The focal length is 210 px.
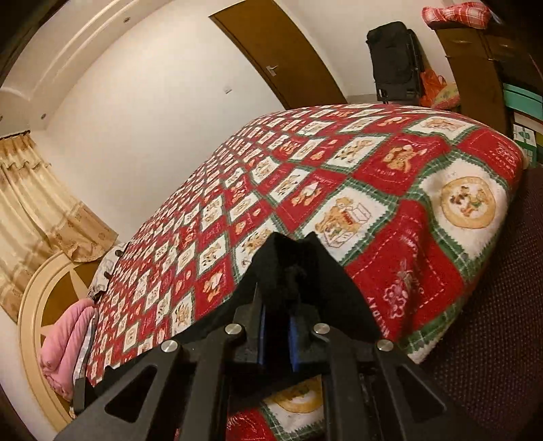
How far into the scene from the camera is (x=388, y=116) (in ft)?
0.972

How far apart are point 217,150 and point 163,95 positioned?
4.069ft

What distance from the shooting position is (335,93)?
2316 millimetres

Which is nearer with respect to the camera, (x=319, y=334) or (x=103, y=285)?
(x=319, y=334)

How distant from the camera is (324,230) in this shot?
7.74 inches

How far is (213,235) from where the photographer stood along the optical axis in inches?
18.15

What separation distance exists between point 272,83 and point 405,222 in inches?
103.91

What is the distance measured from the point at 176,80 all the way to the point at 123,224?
1904 mm

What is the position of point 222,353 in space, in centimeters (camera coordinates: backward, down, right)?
(-6.5, 4.3, -1.8)

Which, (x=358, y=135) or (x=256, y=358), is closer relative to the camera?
(x=256, y=358)

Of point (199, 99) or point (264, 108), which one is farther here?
point (264, 108)

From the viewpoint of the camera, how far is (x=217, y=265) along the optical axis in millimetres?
341

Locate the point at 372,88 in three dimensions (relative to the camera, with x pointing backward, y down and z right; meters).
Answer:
(-1.851, -1.739, 1.190)

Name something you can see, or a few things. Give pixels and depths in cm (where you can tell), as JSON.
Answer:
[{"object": "curtain", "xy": [31, 210]}, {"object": "pants", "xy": [292, 268]}, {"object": "pink pillow", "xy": [69, 350]}, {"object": "bedspread", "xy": [390, 190], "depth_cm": 16.1}]

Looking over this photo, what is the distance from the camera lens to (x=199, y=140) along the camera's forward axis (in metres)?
2.149

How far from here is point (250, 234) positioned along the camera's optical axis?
0.329 metres

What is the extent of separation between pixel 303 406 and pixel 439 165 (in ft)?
0.707

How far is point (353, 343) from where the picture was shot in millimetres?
70
